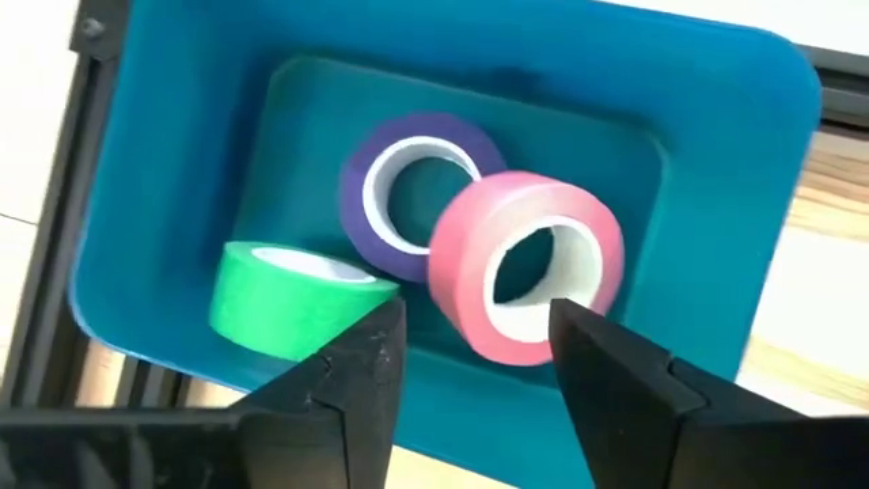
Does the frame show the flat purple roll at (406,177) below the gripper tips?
no
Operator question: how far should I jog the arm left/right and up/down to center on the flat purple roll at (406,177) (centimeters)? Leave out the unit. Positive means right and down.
[-2.3, -2.0]
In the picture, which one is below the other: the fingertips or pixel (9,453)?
pixel (9,453)
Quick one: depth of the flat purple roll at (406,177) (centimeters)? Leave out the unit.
18.5
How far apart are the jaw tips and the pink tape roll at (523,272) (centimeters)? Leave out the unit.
7.2
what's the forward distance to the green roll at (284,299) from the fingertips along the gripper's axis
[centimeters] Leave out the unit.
2.2
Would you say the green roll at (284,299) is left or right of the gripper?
left
